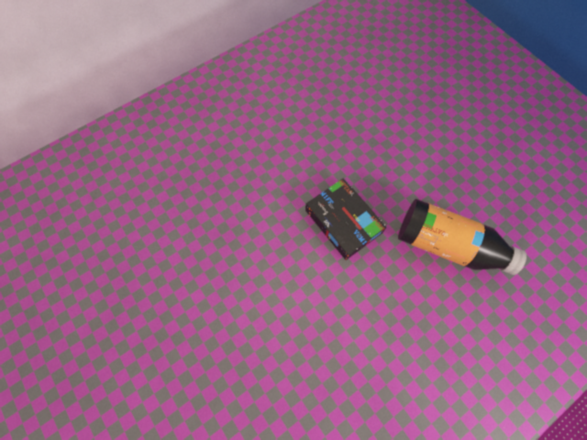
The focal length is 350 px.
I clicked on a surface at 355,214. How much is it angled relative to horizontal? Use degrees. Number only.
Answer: 0
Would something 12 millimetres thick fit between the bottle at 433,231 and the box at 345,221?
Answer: yes
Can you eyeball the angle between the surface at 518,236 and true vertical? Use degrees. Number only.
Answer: 90
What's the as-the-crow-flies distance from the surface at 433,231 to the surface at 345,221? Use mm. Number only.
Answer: 99
